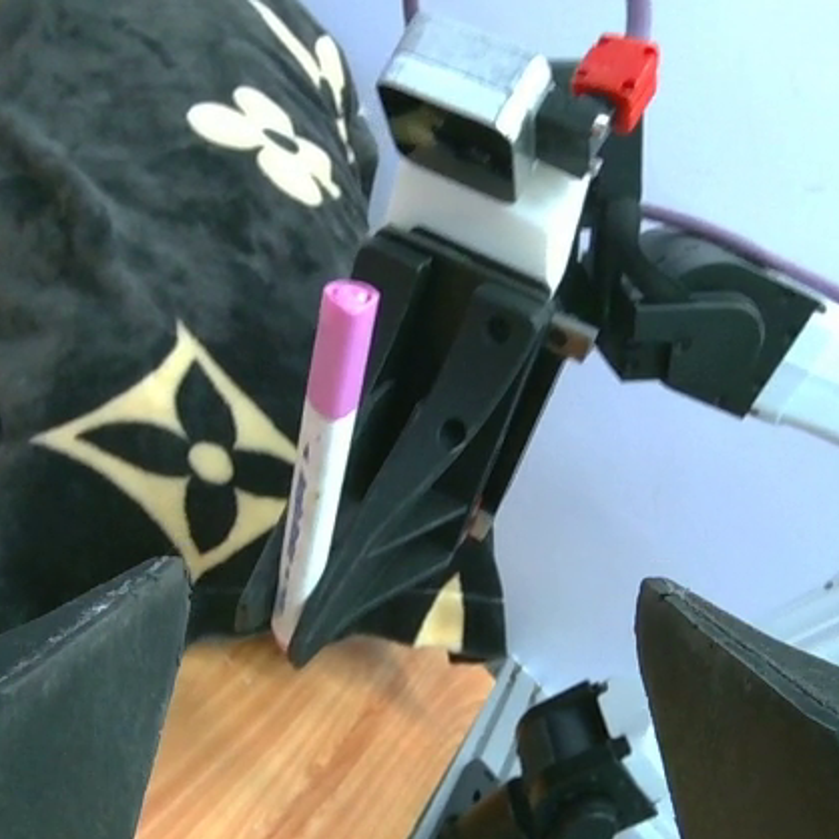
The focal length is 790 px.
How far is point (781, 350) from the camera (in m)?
0.320
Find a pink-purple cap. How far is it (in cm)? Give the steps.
Pixel: (348, 310)
Edges: (328, 416), (354, 280)
Apparent size = √((354 − 328)² + (416 − 280)²) = 138 px
Real size ≈ 3.2 cm
Distance from the camera = focal length × real size / apparent size = 790 × 3.2 / 138 = 18.3 cm
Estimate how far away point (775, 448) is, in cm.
71.6
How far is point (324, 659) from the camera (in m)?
0.585
